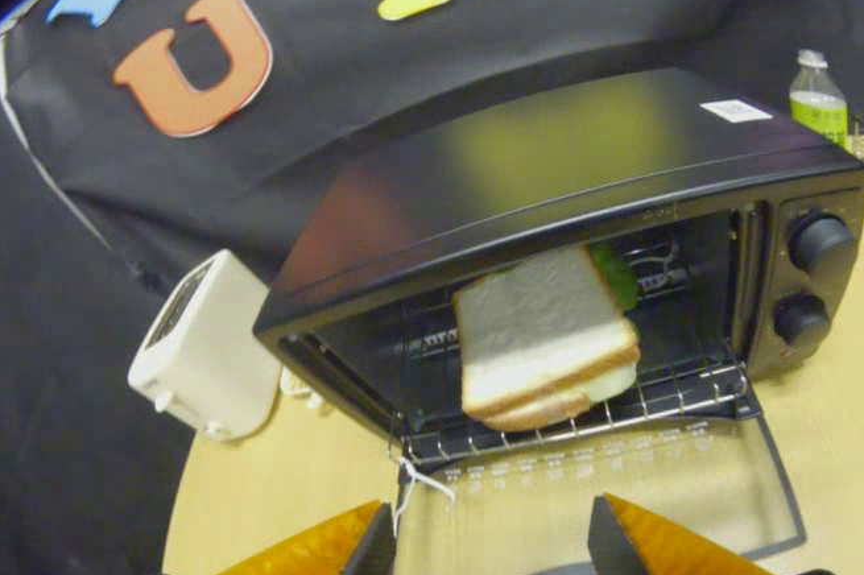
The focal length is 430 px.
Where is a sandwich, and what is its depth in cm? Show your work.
Position in the image: (546, 342)
Opposite edges: (461, 347), (636, 330)
Size in the image = √((636 − 461)² + (347 − 330)²) = 176 px
Real size ≈ 9.7 cm
Distance = focal length × real size / size in the image = 430 × 9.7 / 176 = 23.7 cm
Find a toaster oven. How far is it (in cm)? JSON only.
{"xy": [563, 190], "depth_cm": 19.3}
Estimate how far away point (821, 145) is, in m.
0.149
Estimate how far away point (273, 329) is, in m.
0.208
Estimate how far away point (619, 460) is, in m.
0.299
